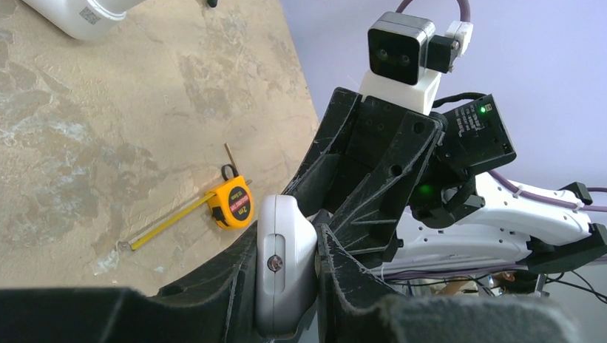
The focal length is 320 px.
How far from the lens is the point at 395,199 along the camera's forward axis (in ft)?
0.73

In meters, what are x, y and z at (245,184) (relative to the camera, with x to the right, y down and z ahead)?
(-0.070, 0.016, 0.384)

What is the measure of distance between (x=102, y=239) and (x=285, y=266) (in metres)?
0.21

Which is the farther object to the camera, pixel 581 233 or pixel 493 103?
pixel 581 233

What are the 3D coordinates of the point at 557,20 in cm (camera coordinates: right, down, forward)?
(46.9, -27.9, 57.5)

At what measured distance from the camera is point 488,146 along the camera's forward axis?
0.26 meters

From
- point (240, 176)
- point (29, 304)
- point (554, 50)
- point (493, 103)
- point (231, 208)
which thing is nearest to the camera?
point (29, 304)

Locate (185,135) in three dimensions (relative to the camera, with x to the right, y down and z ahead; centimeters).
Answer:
(-12.6, -3.8, 34.4)

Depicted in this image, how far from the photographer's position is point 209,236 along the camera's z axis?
342 mm

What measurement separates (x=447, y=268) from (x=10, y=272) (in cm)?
67.5

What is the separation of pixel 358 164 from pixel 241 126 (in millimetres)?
242

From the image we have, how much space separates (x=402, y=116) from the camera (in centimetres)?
22.6

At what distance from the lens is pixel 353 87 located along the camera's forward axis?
0.73 m

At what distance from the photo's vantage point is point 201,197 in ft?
1.12

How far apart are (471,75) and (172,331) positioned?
74.5 cm

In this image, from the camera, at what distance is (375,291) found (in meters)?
0.07

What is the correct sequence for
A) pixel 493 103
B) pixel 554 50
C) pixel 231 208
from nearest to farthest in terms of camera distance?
pixel 493 103 < pixel 231 208 < pixel 554 50

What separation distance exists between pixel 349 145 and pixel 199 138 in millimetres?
192

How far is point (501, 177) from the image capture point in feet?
1.23

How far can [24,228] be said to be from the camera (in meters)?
0.20

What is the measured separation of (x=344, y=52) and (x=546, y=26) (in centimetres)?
38.6

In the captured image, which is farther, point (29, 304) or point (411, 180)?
point (411, 180)

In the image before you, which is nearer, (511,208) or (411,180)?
(411,180)
